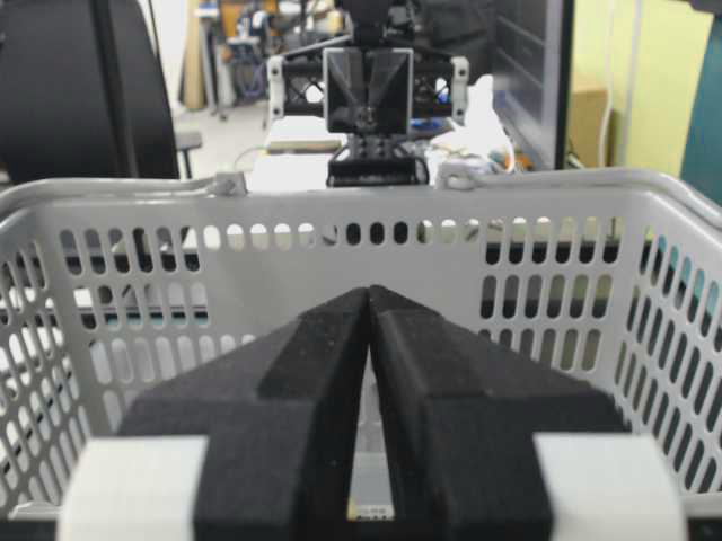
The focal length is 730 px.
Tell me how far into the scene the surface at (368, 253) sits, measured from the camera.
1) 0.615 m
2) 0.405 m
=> 2) 0.405 m
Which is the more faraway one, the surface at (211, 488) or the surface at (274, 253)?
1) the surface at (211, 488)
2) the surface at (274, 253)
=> 2) the surface at (274, 253)
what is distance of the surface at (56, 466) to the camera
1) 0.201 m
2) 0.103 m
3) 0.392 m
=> 3) 0.392 m
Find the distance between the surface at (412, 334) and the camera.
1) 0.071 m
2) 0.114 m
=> 2) 0.114 m
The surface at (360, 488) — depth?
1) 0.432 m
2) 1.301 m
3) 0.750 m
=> 1) 0.432 m
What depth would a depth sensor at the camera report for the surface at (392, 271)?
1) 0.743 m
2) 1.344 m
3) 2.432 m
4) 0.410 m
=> 4) 0.410 m
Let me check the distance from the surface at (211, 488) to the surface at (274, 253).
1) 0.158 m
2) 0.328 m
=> 2) 0.328 m
